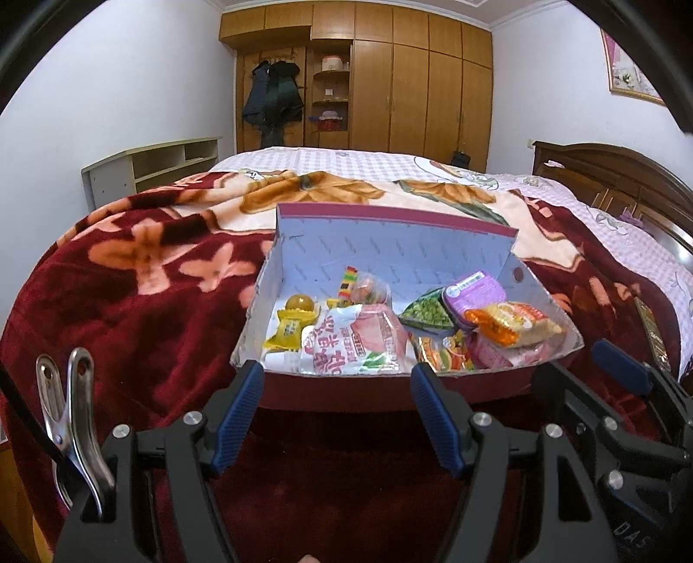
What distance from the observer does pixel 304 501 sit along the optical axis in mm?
123

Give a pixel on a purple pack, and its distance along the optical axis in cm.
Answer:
[474, 292], 21.3 cm

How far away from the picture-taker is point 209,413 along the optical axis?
0.075 meters

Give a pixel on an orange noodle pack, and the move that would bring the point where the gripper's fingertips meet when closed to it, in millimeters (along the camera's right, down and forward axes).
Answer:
(516, 327), offset (131, -12, 29)

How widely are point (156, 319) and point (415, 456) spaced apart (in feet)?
0.821

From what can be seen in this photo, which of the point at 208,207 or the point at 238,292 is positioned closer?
the point at 238,292

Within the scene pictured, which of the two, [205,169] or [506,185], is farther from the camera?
[205,169]

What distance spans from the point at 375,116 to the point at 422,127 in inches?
20.36

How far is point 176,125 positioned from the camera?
1552 mm

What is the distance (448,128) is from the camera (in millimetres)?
2252

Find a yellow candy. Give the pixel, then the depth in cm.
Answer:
(288,329), 20.6 cm

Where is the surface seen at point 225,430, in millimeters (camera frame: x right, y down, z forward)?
(-34, 42, 70)

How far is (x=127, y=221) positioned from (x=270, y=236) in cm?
22.1

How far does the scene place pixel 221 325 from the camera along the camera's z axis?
222mm

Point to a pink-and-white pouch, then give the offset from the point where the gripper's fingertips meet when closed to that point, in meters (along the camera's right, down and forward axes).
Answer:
(351,342), offset (0.011, -0.002, 0.052)

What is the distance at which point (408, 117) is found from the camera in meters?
2.226

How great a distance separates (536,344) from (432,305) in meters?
0.102

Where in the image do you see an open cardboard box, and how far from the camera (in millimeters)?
(390, 243), 273 millimeters

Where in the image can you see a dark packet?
[652, 329]

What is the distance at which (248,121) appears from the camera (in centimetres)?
261.5

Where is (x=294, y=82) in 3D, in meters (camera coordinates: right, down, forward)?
(-0.478, -2.491, 2.330)

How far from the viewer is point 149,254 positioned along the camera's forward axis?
288 millimetres

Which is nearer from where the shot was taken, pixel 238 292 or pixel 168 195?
pixel 238 292
